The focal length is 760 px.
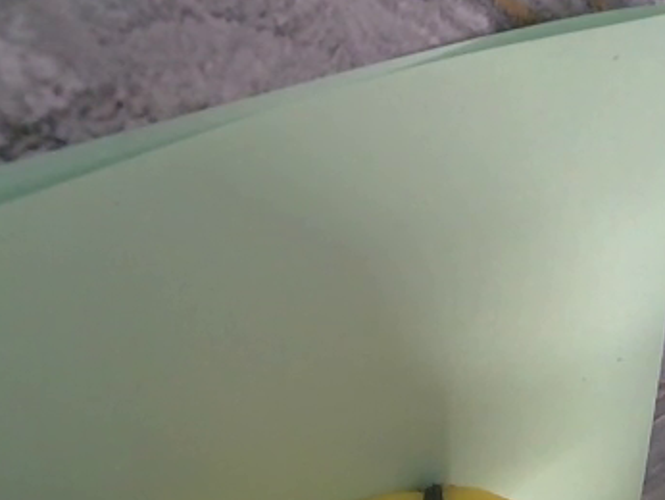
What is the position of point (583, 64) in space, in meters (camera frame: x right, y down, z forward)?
(0.026, -0.019, 0.075)

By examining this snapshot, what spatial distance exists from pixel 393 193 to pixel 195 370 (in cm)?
2.4

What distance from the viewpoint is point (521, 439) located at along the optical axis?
3.74 inches

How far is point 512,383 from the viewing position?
0.294ft

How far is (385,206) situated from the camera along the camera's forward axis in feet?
0.230

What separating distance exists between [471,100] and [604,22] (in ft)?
0.061

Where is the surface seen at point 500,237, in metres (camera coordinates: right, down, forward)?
(0.018, -0.001, 0.079)

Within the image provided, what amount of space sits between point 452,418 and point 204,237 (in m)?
0.039

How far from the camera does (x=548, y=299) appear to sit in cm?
8.7

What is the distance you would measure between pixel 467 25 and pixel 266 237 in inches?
1.05

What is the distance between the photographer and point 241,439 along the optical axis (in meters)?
0.073

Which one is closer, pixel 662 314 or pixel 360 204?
pixel 360 204

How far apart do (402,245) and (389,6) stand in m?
0.022

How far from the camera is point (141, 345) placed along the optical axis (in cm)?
6.4

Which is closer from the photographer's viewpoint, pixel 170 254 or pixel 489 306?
pixel 170 254

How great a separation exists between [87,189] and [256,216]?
14 millimetres

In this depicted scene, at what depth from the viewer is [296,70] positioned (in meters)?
0.062

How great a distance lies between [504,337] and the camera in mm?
85

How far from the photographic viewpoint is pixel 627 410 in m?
0.106

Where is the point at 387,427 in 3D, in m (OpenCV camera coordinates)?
(0.006, 0.019, 0.082)
